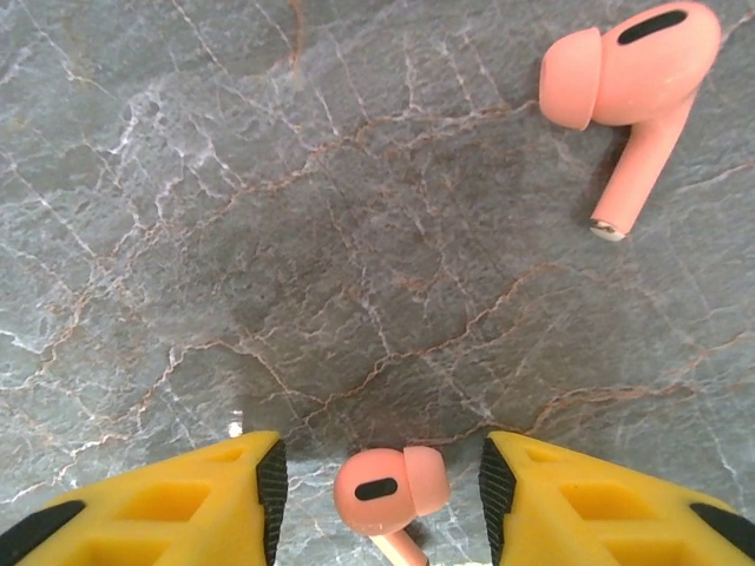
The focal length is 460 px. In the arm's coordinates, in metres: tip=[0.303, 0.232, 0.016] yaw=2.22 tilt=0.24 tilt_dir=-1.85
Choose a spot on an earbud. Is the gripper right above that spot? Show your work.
Earbud: at (635, 77)
Where the gripper would land: (384, 452)
Offset right in the image: about 0.036 m
Offset up in the image: about 0.068 m
Image right, in the arm's axes = (cos(yaw), sin(yaw)) = (cos(2.22), sin(2.22)) = (-0.605, 0.797)
Image up, in the arm's axes = (-sin(yaw), cos(yaw)) = (-0.797, -0.605)
Move = offset right * image right + offset up * image up = 0.036 * (-0.605, 0.797) + 0.068 * (-0.797, -0.605) = (-0.076, -0.012) m
Goal = tip + move = (0.303, 0.232) + (-0.076, -0.012) = (0.227, 0.220) m
Length of the move = sqrt((-0.076)^2 + (-0.012)^2) = 0.077 m
Lined up (within 0.02 m)? 0.077 >= 0.02, so no
